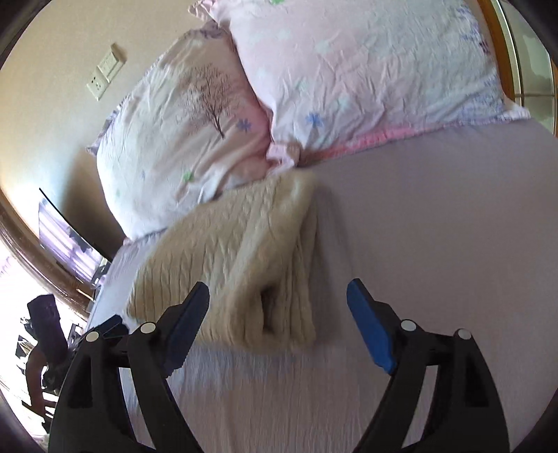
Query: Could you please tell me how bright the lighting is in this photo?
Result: Fairly soft and moderately bright
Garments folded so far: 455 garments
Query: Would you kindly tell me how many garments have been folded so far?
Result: 455 garments
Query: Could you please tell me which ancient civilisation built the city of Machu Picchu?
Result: Machu Picchu was built by the Inca civilisation.
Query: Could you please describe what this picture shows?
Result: A beige cloth lies bunched up on a bed with a greyish-purple sheet, in front of pale floral pillows, with dark gripper fingers reaching in from the bottom edge.
Query: Which of the pillows at (195, 115) and the lilac bed sheet at (436, 244) is at the greater distance from the camera? Use a full sentence.
Result: Given the pillows at (195, 115) and the lilac bed sheet at (436, 244), the farther one from the lens is the pillows.
Query: Compare the depth of the spot at (368, 70) and the spot at (101, 220). Which is farther? Use a full sentence.
Result: Depth comparison of the spot at (368, 70) and the spot at (101, 220): the farther is the spot at (101, 220).
Query: Which sits further from the lens, the spot at (378, 147) or the spot at (457, 198)? Use a full sentence.
Result: Looking at the spot at (457, 198) and the spot at (378, 147), the one further back is the spot at (378, 147).
